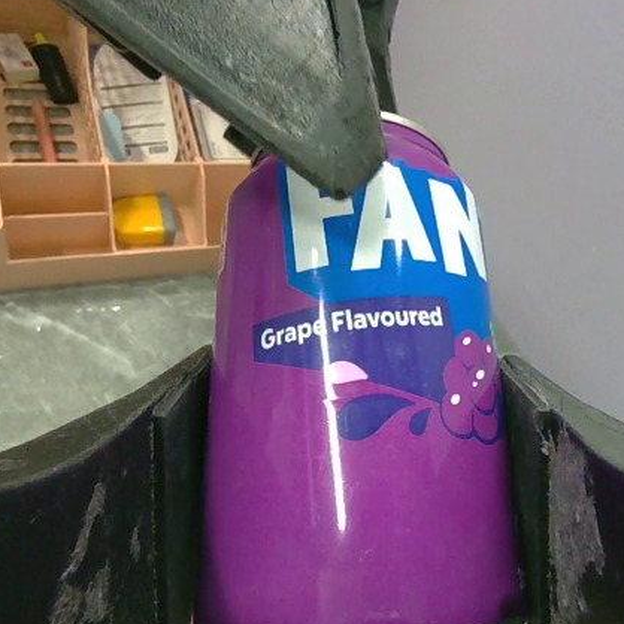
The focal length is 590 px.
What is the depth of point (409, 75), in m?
0.691
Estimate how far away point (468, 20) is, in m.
0.602
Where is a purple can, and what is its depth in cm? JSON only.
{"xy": [359, 505], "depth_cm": 9.4}
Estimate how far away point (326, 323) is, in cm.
10.8
